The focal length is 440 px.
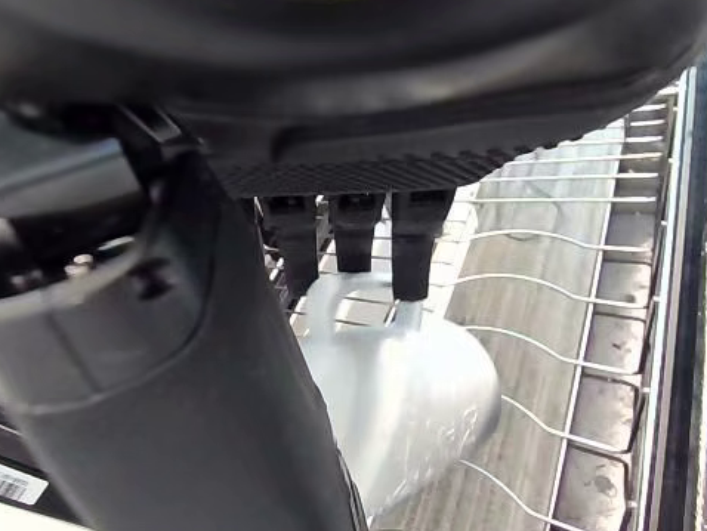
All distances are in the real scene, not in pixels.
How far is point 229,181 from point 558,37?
0.181ft

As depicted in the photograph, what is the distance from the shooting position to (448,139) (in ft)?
0.198

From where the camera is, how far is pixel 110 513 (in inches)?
2.36

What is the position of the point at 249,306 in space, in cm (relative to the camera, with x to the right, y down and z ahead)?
(-1.4, 0.6, 6.1)

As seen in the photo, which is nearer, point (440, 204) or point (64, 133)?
point (64, 133)

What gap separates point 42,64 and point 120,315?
0.027m

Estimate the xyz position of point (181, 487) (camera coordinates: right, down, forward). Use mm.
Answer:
(-24, 31, 62)

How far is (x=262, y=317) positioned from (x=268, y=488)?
0.091 feet

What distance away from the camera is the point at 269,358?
0.065 meters

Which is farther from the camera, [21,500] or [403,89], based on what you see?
[21,500]

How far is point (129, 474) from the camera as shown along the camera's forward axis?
0.058 m

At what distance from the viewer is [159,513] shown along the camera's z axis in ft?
0.206

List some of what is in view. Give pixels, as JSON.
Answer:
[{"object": "mug", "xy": [414, 398]}]

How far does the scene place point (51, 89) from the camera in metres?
0.045

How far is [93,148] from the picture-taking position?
0.153ft

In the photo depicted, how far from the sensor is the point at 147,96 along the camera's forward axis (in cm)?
4.7

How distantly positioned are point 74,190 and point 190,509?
1.85 inches

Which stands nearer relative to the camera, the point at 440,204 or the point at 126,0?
the point at 126,0
